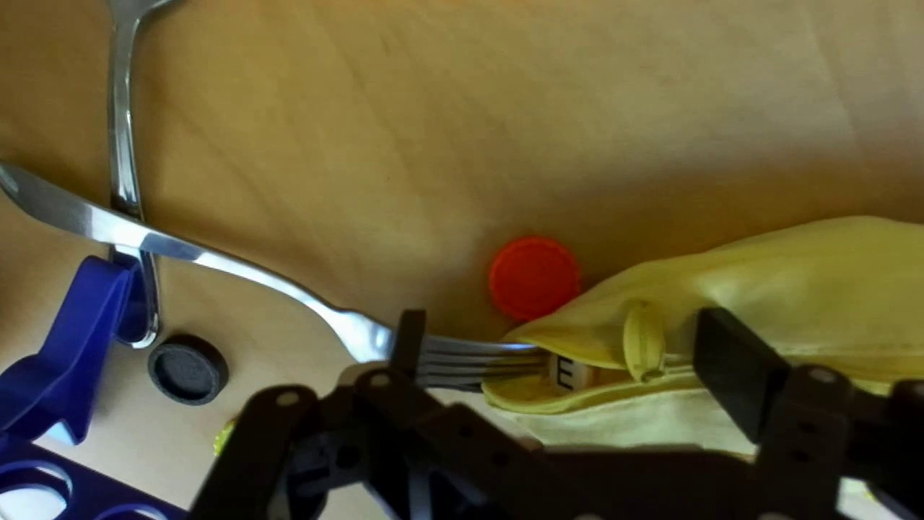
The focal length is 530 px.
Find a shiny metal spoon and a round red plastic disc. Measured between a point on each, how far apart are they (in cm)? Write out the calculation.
Shiny metal spoon: at (130, 196), depth ≈ 19.2 cm
Round red plastic disc: at (534, 280), depth ≈ 18.0 cm
Offset across the image ≈ 14.8 cm
Depth offset = 19.2 − 18.0 = 1.2 cm
Distance = √(offset across the image² + depth offset²) = √(14.8² + 1.2²) = 14.8 cm
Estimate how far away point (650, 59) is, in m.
0.156
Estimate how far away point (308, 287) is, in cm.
20.4
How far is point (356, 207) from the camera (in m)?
0.188
